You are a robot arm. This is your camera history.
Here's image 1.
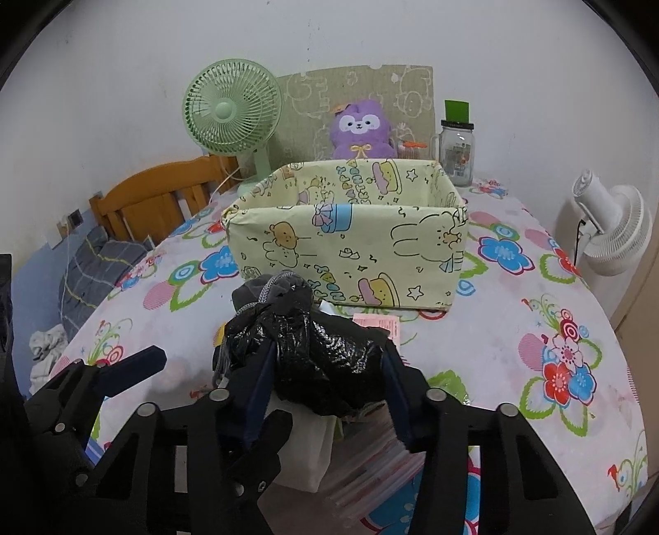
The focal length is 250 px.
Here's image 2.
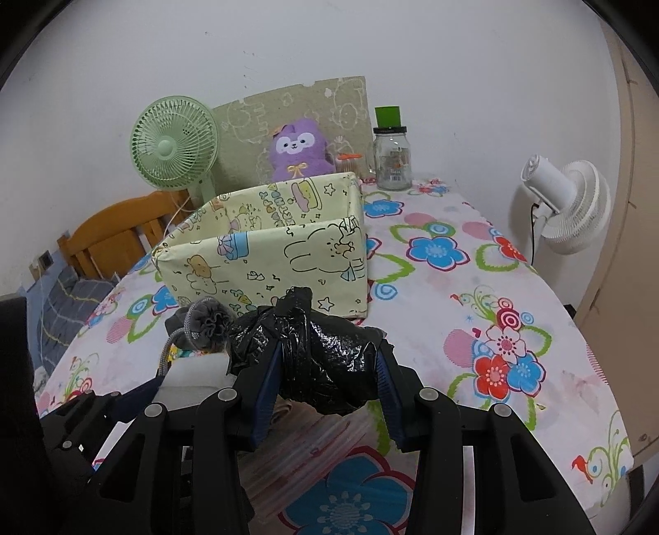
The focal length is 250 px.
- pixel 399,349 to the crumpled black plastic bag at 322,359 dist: 10.8 cm.
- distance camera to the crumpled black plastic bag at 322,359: 10.9 cm.
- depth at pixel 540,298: 20.0 cm.
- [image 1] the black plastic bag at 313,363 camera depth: 11.0 cm.
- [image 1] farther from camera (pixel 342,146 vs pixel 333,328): Pixel 342,146.
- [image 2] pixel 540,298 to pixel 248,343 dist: 28.1 cm.
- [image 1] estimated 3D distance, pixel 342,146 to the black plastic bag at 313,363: 50.4 cm.
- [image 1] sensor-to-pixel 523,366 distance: 15.0 cm.
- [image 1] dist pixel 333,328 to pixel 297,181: 25.3 cm.
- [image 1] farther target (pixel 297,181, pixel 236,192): Pixel 236,192.
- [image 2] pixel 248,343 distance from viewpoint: 12.7 cm.
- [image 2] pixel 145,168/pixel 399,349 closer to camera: Pixel 399,349.
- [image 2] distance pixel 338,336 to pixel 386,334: 11.0 cm.
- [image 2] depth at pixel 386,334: 21.0 cm.
